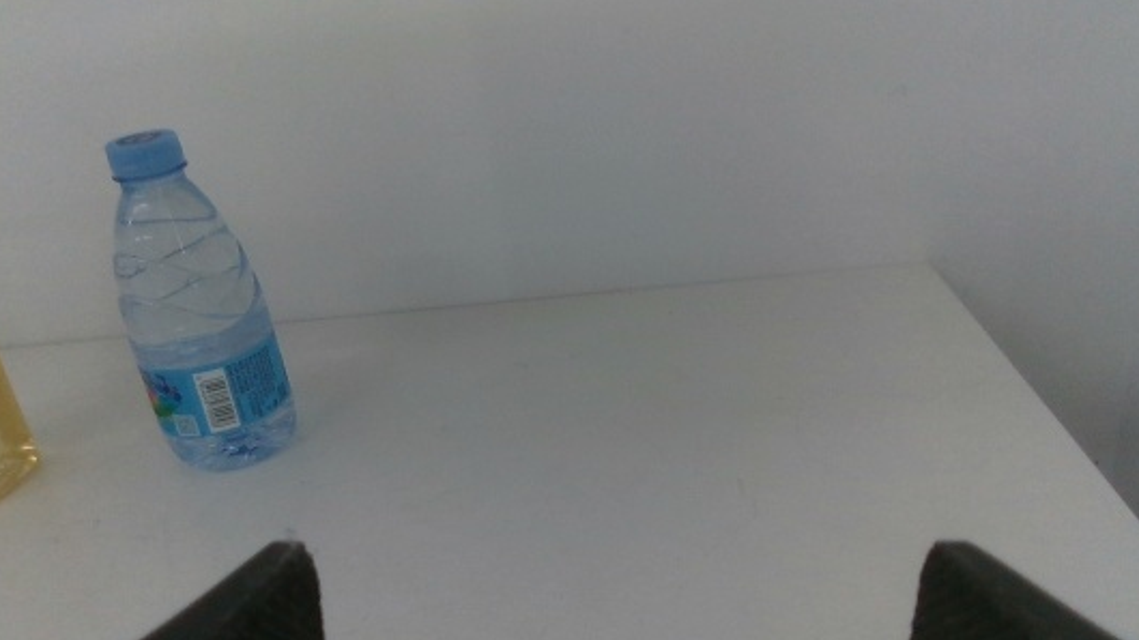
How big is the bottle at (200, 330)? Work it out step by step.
True size ≈ 16.9 cm
Opposite edges: (135, 133), (245, 465)
Size in pixels = √((245 − 135)² + (465 − 133)²) = 350 px
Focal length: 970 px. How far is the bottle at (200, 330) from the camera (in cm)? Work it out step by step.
Depth = focal length × true size ÷ size in pixels = 970 × 16.9 ÷ 350 = 46.8 cm
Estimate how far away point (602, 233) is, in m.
0.638
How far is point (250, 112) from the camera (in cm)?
60.3
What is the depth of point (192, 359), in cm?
46.7
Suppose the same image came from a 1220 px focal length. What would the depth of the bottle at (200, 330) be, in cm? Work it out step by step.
Depth = focal length × true size ÷ size in pixels = 1220 × 16.9 ÷ 350 = 58.9 cm
